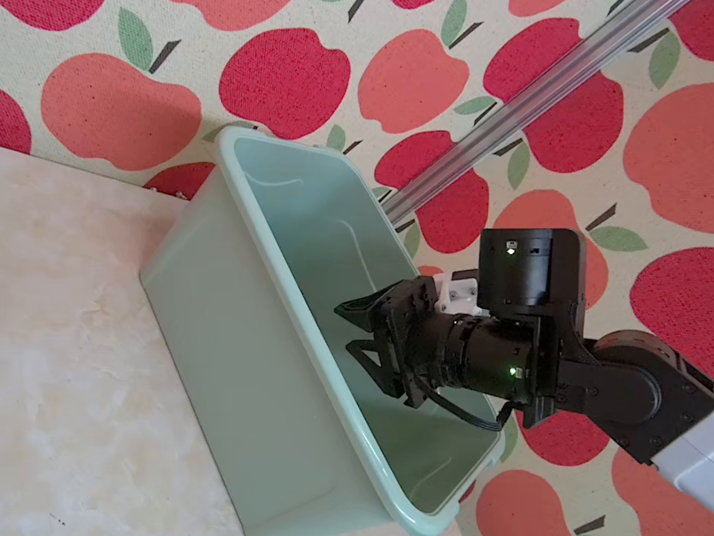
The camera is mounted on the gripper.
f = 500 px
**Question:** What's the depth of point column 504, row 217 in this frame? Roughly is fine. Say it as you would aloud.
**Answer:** eighty-eight centimetres

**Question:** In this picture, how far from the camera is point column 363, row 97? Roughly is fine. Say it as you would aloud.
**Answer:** seventy-two centimetres

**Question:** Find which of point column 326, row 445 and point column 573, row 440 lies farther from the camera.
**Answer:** point column 573, row 440

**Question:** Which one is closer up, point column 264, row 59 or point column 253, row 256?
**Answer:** point column 253, row 256

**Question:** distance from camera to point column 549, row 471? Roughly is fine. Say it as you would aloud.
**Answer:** seventy-nine centimetres

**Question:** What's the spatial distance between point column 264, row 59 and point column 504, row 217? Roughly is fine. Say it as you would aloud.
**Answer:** forty-seven centimetres

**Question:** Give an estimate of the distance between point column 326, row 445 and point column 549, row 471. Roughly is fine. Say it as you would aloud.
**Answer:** fifty-one centimetres

